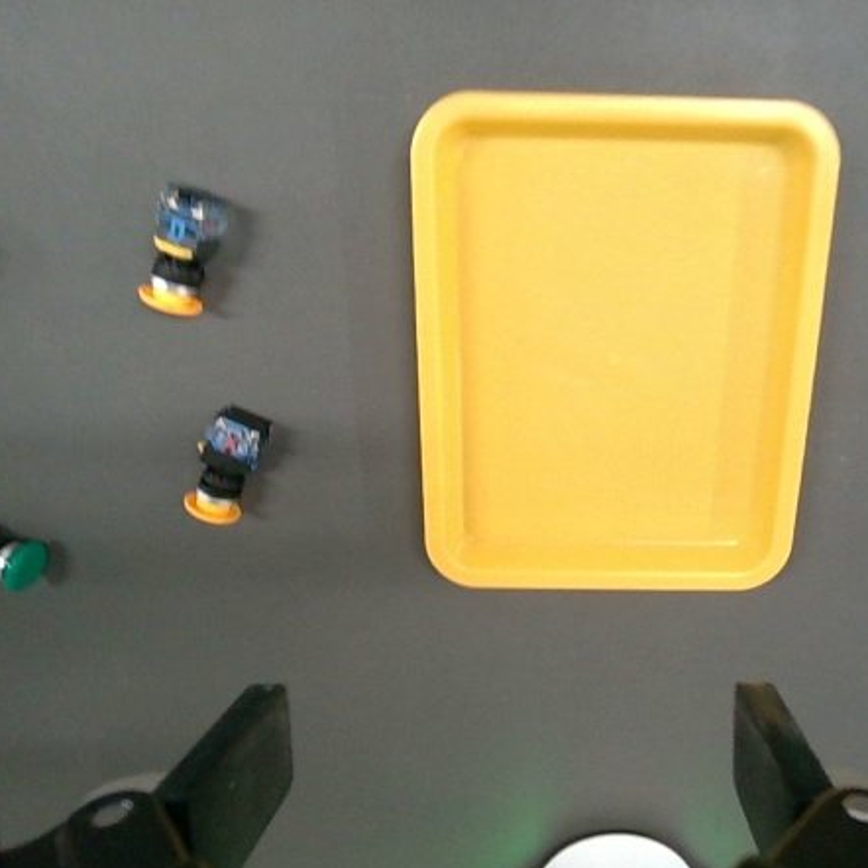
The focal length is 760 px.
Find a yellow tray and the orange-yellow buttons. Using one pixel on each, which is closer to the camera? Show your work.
Yellow tray: pixel (621, 342), depth ~ 53.0 cm
Orange-yellow buttons: pixel (179, 250), depth ~ 47.9 cm
Depths: 47.9 < 53.0
Closer to the camera: orange-yellow buttons
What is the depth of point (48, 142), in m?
0.493
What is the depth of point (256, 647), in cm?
61.0
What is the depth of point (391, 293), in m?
0.523
